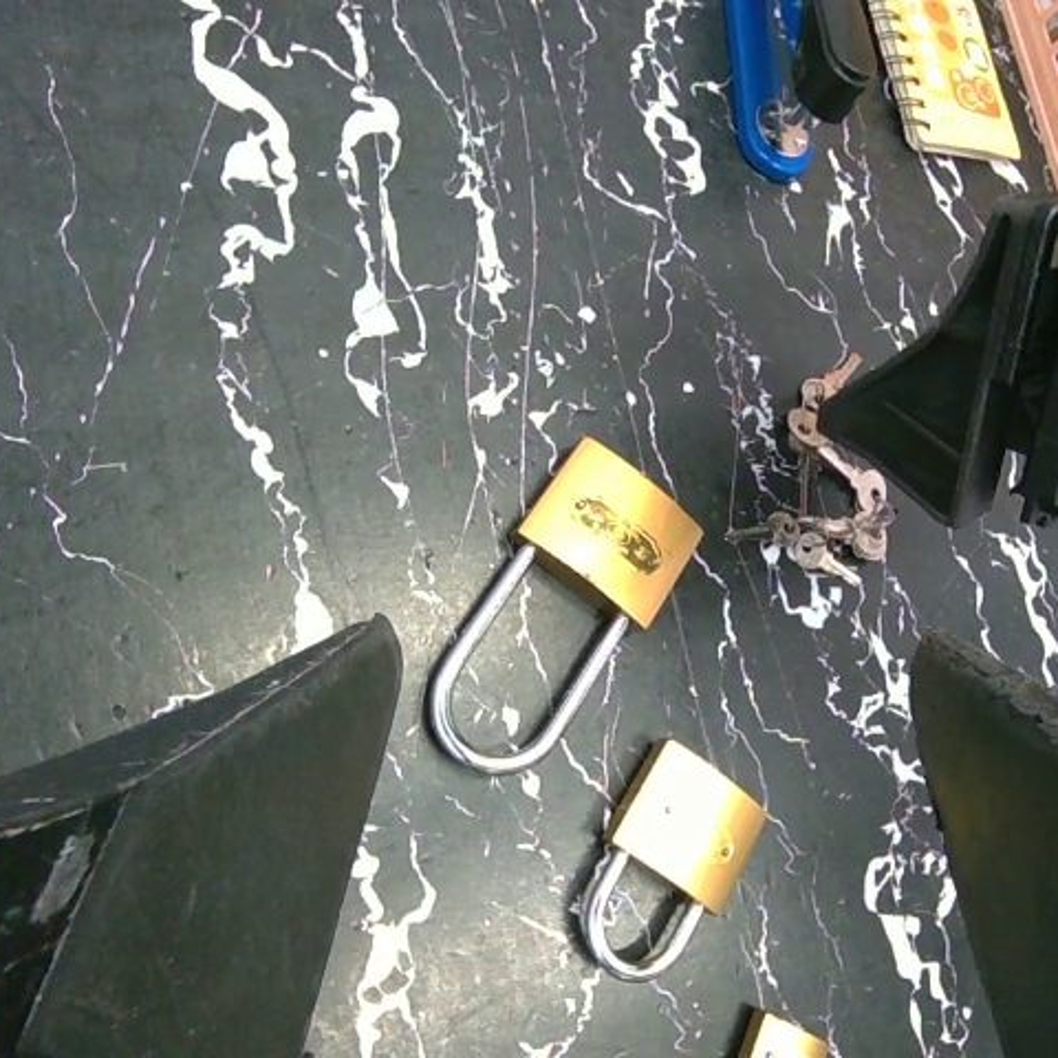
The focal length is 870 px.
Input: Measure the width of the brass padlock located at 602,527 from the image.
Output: 47mm or so.
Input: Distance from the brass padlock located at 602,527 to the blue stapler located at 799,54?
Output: I'd say 219mm.
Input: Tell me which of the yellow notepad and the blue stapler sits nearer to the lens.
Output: Should be the blue stapler.
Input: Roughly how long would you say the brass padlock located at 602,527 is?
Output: Probably 112mm.
